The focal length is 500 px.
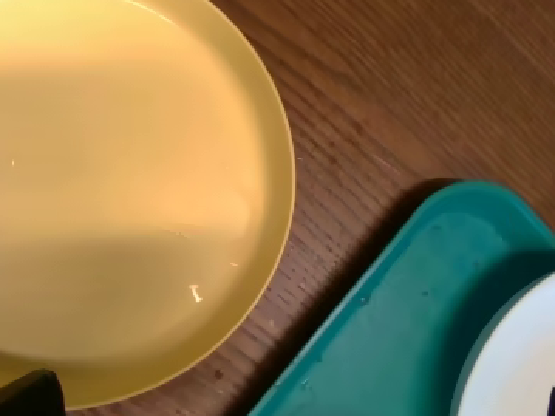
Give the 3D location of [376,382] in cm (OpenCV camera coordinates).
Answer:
(5.0, 8.7, 24.6)

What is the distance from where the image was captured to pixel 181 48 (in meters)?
0.233

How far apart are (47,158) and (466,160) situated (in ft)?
0.684

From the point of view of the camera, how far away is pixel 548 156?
28.7 centimetres

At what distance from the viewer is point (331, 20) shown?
0.256 meters

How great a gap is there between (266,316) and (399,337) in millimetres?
70

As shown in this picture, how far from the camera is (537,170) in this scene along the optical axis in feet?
0.933

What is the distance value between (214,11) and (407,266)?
15.3 centimetres

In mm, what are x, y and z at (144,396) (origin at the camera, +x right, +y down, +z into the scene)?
(-58, 83, 222)

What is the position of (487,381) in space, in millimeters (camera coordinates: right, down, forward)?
(109, 90, 251)

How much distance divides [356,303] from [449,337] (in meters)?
0.058

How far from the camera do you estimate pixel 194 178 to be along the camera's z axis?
0.761ft

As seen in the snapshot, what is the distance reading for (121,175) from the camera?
0.225 meters

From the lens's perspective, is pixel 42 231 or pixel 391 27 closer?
pixel 42 231

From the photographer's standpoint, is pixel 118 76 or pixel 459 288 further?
pixel 459 288

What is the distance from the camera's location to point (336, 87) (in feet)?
0.837

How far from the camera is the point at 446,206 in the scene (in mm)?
258

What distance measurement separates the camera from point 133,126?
0.227m

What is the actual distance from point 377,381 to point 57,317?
15.1cm

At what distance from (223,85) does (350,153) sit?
7.1cm

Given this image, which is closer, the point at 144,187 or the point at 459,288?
the point at 144,187
